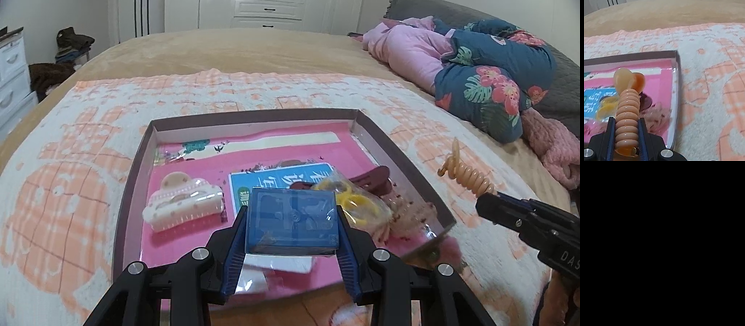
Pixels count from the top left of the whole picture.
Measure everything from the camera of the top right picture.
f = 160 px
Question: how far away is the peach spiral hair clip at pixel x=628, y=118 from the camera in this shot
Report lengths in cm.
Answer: 11.3 centimeters

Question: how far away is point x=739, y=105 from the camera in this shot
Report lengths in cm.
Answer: 23.8 centimeters

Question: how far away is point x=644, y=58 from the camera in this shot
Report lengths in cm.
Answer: 35.0 centimeters

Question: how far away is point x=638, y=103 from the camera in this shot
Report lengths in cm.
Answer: 13.0 centimeters

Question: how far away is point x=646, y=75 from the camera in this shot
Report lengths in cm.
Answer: 33.7 centimeters

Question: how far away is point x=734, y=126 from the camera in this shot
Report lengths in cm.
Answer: 20.6 centimeters

